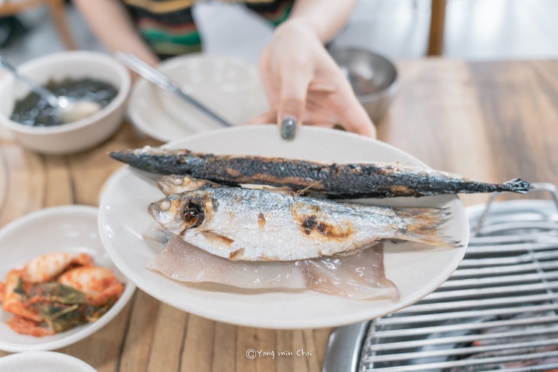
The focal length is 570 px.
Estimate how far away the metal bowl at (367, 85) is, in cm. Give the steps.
Edges: (332, 47), (378, 123)
Physical size across the view ≈ 9.6 cm
Size in the image = √((378 − 332)² + (123 − 47)²) = 89 px
Distance = focal length × physical size ÷ size in the image = 570 × 9.6 ÷ 89 = 61.5 cm
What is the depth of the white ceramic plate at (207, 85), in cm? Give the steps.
Edges: (127, 111), (260, 81)
Physical size across the view ≈ 14.7 cm
Size in the image = √((260 − 127)² + (111 − 81)²) = 136 px
Distance = focal length × physical size ÷ size in the image = 570 × 14.7 ÷ 136 = 61.6 cm
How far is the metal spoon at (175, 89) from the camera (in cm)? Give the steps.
Edges: (116, 52), (231, 125)
Physical size across the view ≈ 14.3 cm
Size in the image = √((231 − 116)² + (125 − 52)²) = 136 px
Distance = focal length × physical size ÷ size in the image = 570 × 14.3 ÷ 136 = 59.9 cm
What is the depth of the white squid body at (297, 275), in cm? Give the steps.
Edges: (150, 263), (384, 272)
Physical size across the view ≈ 15.1 cm
Size in the image = √((384 − 150)² + (272 − 263)²) = 234 px
Distance = focal length × physical size ÷ size in the image = 570 × 15.1 ÷ 234 = 36.8 cm
